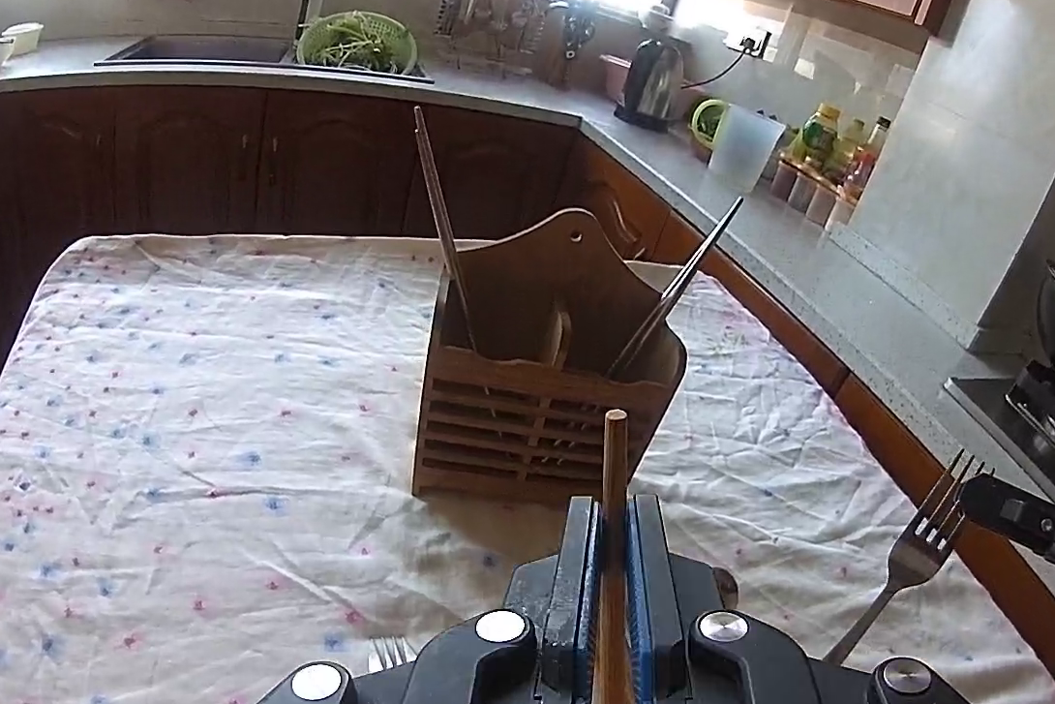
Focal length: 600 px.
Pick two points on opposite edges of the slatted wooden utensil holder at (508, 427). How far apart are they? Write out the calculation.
Physical span ≈ 19.0 cm
Edges: (541, 502), (569, 209)
Span in pixels = sqrt((569 - 541)^2 + (502 - 209)^2) = 294 px
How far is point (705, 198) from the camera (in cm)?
100.3
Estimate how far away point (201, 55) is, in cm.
110.2
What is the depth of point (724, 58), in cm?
169.9
